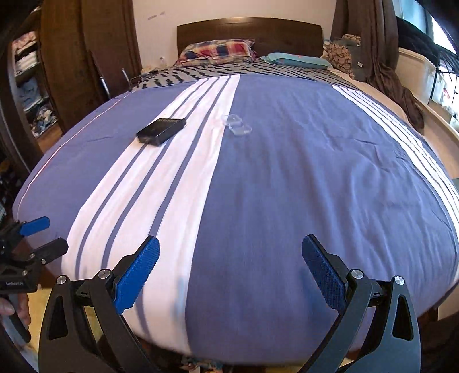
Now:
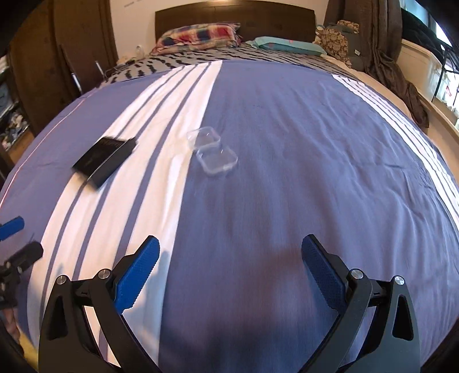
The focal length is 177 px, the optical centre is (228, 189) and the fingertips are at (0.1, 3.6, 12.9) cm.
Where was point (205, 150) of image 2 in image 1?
[233, 125]
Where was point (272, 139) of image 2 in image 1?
[274, 121]
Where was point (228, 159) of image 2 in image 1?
[247, 128]
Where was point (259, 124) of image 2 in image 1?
[266, 114]
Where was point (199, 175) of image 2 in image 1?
[230, 135]
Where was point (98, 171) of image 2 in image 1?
[163, 133]
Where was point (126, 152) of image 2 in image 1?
[180, 126]
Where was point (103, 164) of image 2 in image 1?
[166, 130]
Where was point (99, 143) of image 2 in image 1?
[158, 121]
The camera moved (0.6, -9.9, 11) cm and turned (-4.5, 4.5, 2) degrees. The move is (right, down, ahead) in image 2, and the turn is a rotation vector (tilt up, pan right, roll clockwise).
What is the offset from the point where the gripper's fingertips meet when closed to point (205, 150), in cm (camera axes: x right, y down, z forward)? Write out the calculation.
Same point in image 1: (233, 125)
Lens distortion: too large to triangulate
Estimated depth ≈ 19.5 cm
Right of the camera ≈ -2.7 cm
Down from the camera ≈ -4.3 cm
Offset = (right, down, depth) - fingertips = (-2.7, -4.3, 19.5) - (0.1, 3.6, 12.9) = (-2.8, -7.9, 6.6) cm
Between the fingers? no
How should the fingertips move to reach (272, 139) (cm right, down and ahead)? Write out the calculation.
Same point in image 1: (274, 121)
Lens distortion: too large to triangulate
Estimated depth ≈ 20.5 cm
Right of the camera ≈ 5.2 cm
Down from the camera ≈ -6.1 cm
Offset = (right, down, depth) - fingertips = (5.2, -6.1, 20.5) - (0.1, 3.6, 12.9) = (5.1, -9.7, 7.6) cm
Between the fingers? no
